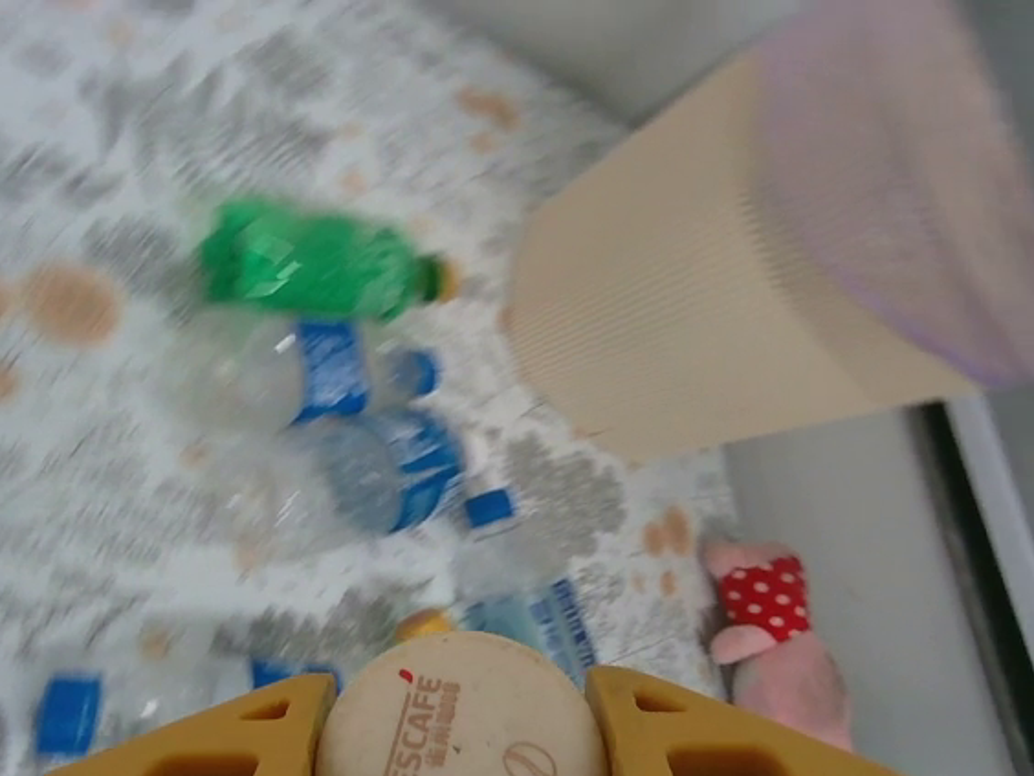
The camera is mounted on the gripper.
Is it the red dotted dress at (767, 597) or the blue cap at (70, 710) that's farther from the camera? the red dotted dress
